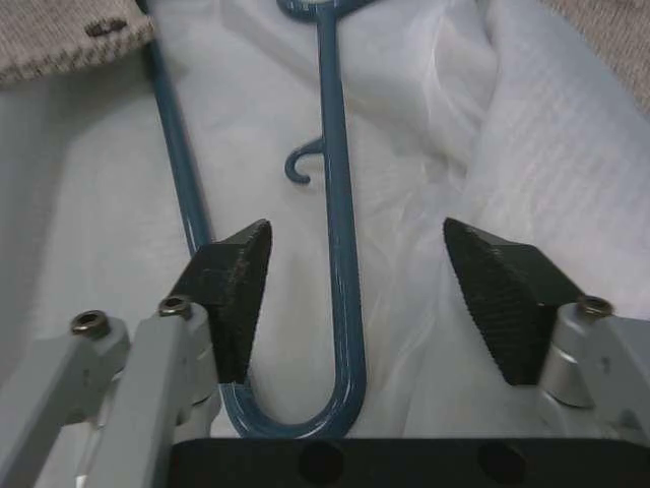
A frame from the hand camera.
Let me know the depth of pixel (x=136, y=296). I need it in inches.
roughly 7.2 in
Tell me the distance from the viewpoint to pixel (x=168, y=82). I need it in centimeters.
roughly 22.9 cm
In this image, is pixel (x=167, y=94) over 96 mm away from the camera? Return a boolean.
true
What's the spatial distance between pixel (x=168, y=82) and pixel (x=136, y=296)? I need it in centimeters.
roughly 12.7 cm
